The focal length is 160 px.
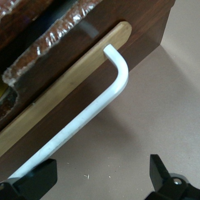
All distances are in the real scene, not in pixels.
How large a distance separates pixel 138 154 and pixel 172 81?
0.423 ft

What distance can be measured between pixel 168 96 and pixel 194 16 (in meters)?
0.141

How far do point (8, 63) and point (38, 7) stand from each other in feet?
0.122

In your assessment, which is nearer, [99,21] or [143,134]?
[99,21]

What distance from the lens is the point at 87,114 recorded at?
0.107 metres

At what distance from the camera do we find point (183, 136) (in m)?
0.238

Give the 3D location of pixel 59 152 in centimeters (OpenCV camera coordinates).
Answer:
(-6.8, 9.0, 28.1)

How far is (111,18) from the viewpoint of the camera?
4.44 inches

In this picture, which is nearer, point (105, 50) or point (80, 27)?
point (80, 27)

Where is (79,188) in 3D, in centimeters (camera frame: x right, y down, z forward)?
(-3.3, 14.5, 26.4)

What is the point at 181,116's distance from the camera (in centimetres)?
24.3

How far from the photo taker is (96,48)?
122mm

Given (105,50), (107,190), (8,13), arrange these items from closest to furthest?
(8,13) < (105,50) < (107,190)

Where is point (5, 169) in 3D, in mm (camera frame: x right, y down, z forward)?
(-117, 87, 209)

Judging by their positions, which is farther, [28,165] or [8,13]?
[28,165]

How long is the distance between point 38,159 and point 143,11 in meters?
0.148

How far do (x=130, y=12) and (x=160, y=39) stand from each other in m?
0.139

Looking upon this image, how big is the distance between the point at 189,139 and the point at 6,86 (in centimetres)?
24.5

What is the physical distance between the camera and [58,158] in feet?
0.919

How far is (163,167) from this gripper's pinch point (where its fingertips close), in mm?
64

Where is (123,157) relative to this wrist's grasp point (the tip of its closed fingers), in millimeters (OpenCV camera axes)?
(36, 28, 91)

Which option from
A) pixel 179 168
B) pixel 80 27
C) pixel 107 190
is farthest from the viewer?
pixel 107 190

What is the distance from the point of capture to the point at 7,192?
10.0 cm

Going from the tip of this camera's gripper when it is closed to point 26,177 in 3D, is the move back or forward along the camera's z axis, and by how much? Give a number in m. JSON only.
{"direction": "back", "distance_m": 0.053}

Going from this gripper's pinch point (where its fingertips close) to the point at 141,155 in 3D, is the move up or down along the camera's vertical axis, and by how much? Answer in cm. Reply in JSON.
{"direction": "down", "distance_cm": 2.3}

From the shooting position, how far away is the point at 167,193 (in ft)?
0.288

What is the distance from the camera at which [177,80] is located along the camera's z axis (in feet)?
0.826
